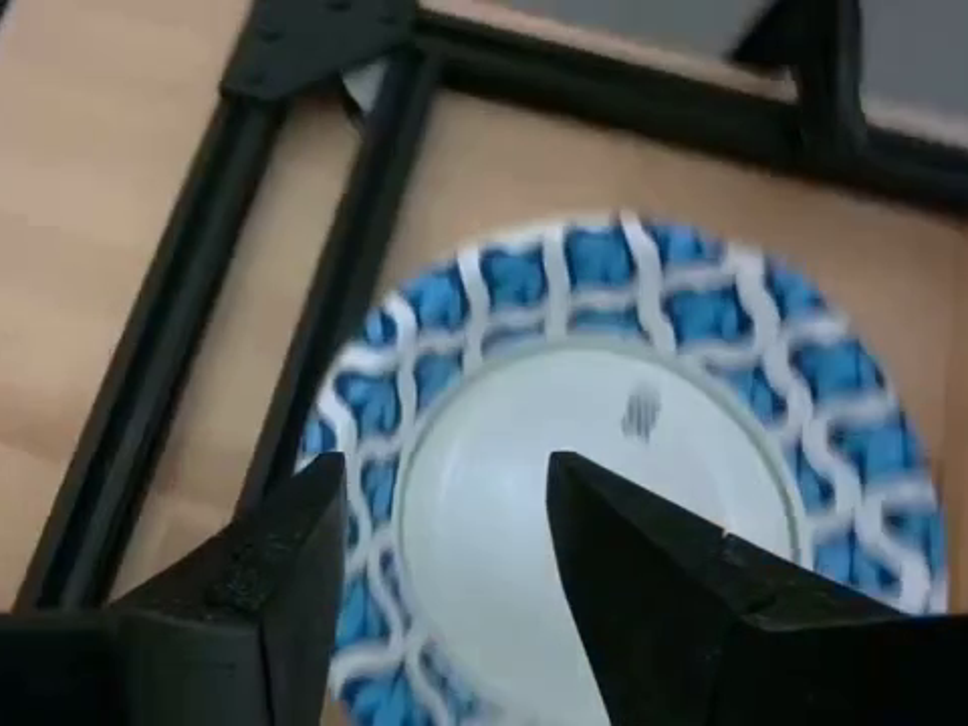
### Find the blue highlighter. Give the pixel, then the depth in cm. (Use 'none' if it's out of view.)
none

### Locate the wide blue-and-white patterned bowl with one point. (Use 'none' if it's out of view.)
(648, 422)

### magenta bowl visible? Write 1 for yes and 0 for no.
0

